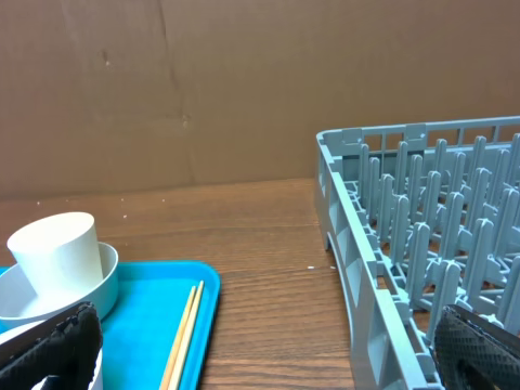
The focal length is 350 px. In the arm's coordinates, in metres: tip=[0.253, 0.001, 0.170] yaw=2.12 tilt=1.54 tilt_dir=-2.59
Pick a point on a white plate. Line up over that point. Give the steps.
White plate: at (13, 303)
Going straight down, the gripper lands: below the image
Error right in the image ~ -0.263 m
Error up in the image ~ 0.188 m
Image right, in the arm's axes = (cos(yaw), sin(yaw)) = (cos(2.12), sin(2.12)) = (-0.522, 0.853)
Image up, in the arm's axes = (-sin(yaw), cos(yaw)) = (-0.853, -0.522)
Move = error right * image right + error up * image up = -0.263 * (-0.522, 0.853) + 0.188 * (-0.853, -0.522) = (-0.023, -0.322) m
Target = tip + move = (0.253, 0.001) + (-0.023, -0.322) = (0.230, -0.321) m
Length of the move = sqrt((-0.023)**2 + (-0.322)**2) = 0.323 m
Already lined up (within 0.02 m)? 0.323 >= 0.02, so no
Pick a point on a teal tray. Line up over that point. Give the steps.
Teal tray: at (141, 324)
Going straight down, the gripper lands: below the image
Error right in the image ~ -0.139 m
Error up in the image ~ 0.180 m
Image right, in the arm's axes = (cos(yaw), sin(yaw)) = (cos(2.12), sin(2.12)) = (-0.522, 0.853)
Image up, in the arm's axes = (-sin(yaw), cos(yaw)) = (-0.853, -0.522)
Move = error right * image right + error up * image up = -0.139 * (-0.522, 0.853) + 0.180 * (-0.853, -0.522) = (-0.081, -0.213) m
Target = tip + move = (0.253, 0.001) + (-0.081, -0.213) = (0.172, -0.212) m
Length of the move = sqrt((-0.081)**2 + (-0.213)**2) = 0.228 m
Already lined up (within 0.02 m)? 0.228 >= 0.02, so no
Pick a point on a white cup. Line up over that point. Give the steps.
White cup: at (54, 245)
Going straight down, the gripper lands: below the image
Error right in the image ~ -0.202 m
Error up in the image ~ 0.194 m
Image right, in the arm's axes = (cos(yaw), sin(yaw)) = (cos(2.12), sin(2.12)) = (-0.522, 0.853)
Image up, in the arm's axes = (-sin(yaw), cos(yaw)) = (-0.853, -0.522)
Move = error right * image right + error up * image up = -0.202 * (-0.522, 0.853) + 0.194 * (-0.853, -0.522) = (-0.060, -0.274) m
Target = tip + move = (0.253, 0.001) + (-0.060, -0.274) = (0.193, -0.273) m
Length of the move = sqrt((-0.060)**2 + (-0.274)**2) = 0.280 m
Already lined up (within 0.02 m)? 0.280 >= 0.02, so no
